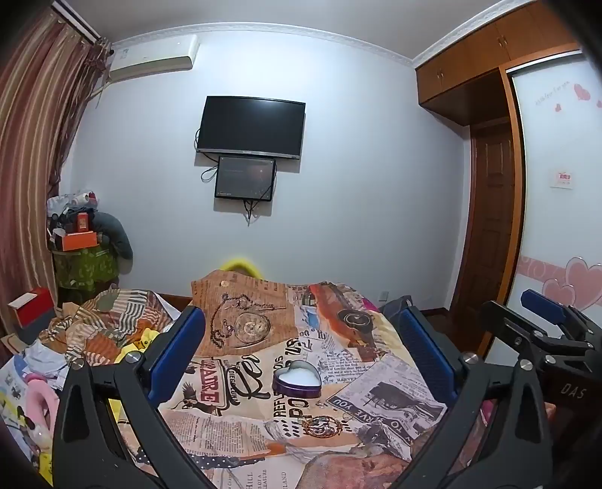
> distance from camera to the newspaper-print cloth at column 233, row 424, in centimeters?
28.7
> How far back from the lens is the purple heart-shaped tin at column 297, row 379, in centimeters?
42.5
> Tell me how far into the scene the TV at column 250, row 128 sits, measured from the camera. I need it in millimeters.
1433
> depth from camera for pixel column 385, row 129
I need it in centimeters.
167.0
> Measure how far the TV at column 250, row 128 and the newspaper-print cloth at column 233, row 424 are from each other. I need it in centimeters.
160.2
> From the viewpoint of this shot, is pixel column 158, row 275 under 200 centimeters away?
Yes
